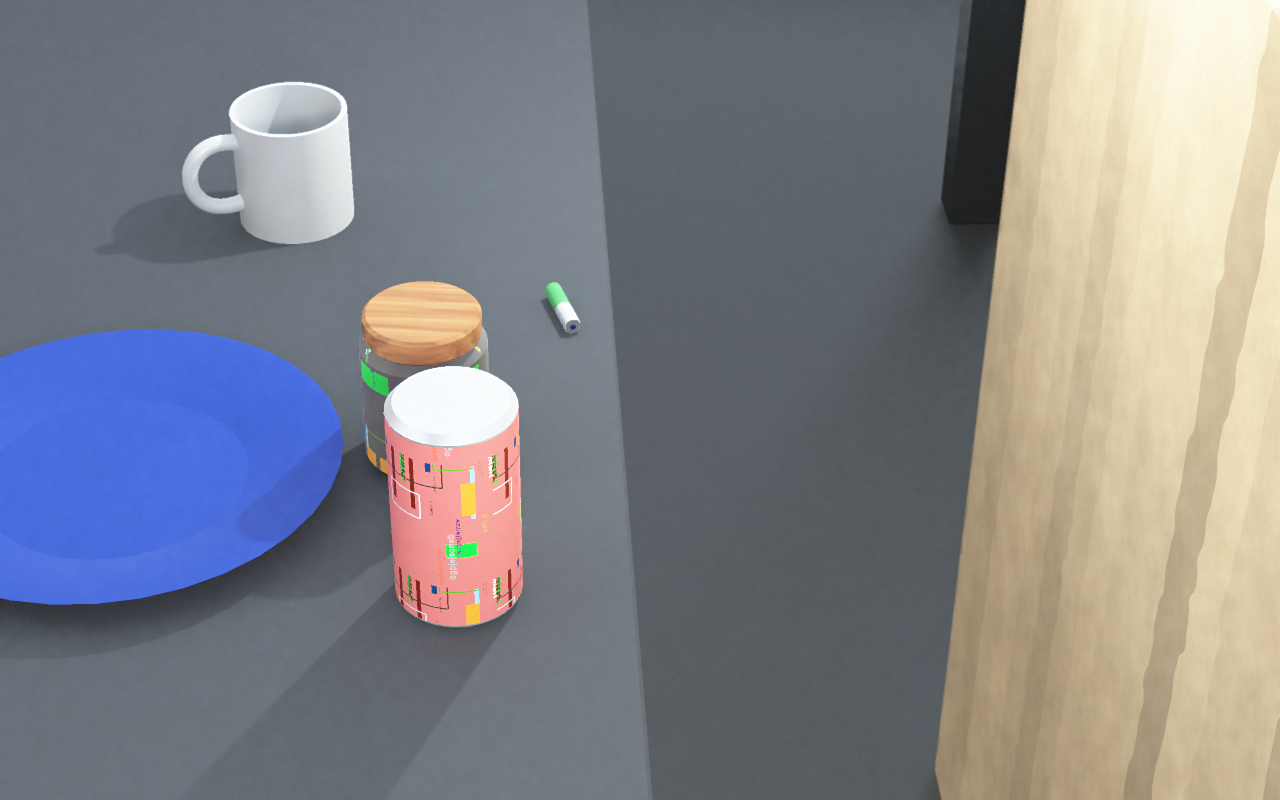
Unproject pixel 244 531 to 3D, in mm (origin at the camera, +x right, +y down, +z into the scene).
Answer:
(-209, 70, 1196)

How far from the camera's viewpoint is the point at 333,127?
4.688 feet

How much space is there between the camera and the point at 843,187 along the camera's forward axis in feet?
10.821

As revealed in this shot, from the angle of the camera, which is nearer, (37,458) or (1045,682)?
(37,458)

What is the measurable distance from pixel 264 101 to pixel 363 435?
296 millimetres

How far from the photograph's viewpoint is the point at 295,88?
58.02 inches

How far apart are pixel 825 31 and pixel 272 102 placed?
92.33 inches

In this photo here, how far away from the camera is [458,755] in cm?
107.8

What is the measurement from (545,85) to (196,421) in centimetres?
46.6

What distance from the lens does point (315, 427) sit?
1.268 meters

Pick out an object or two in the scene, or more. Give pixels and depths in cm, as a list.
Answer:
- mug [283,169]: 142.7 cm
- can [454,495]: 109.9 cm

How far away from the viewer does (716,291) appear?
120.59 inches

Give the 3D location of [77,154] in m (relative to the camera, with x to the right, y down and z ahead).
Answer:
(-0.387, -0.169, 1.552)

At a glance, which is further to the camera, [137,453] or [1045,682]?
[1045,682]

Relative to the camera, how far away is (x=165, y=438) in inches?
50.28

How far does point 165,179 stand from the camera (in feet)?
5.004

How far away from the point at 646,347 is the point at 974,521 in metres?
0.933
